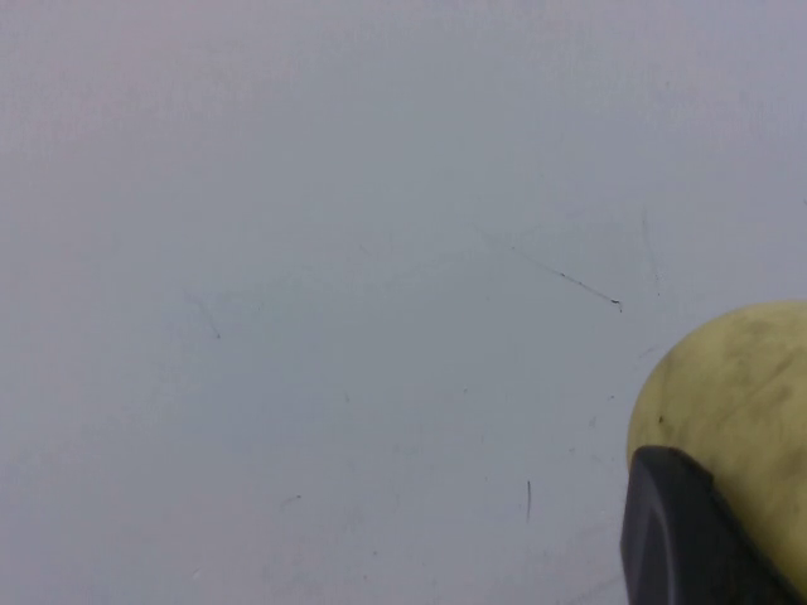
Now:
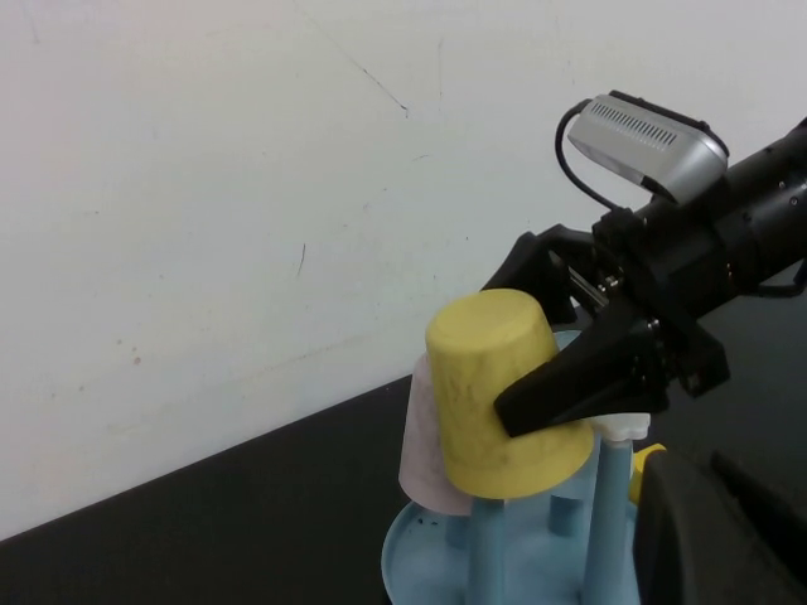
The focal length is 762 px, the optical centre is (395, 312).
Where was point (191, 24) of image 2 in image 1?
[357, 301]
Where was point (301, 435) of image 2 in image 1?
out of view
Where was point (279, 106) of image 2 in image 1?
[463, 359]
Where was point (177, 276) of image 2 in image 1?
[383, 574]
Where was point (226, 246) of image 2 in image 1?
[432, 525]
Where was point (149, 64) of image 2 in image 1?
[321, 353]
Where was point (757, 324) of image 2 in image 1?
out of view
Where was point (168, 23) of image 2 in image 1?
[334, 306]
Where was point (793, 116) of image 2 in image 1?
out of view
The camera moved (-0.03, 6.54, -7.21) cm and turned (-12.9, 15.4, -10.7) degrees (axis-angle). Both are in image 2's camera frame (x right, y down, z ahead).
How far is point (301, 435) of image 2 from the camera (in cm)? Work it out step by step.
Match in image 1: out of view, so can't triangulate
Depth by eye: about 65.1 cm
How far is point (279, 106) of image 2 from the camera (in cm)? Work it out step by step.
Match in image 1: (463, 359)
Lens distortion: small
Without the rotation = (463, 359) rotated by (12.9, -15.4, 10.7) degrees = (263, 178)
Disparity in y = 178 - 106 = 72 px
Pixels from centre = 178 - 312 = -134 px
Depth = (focal length * move down - pixels from centre * move ahead) / disparity = (762 * 6.54 - (-134) * (-7.21)) / 72 = (4983.48 - 966.14) / 72 = 4017.34 / 72 = 55.8 cm
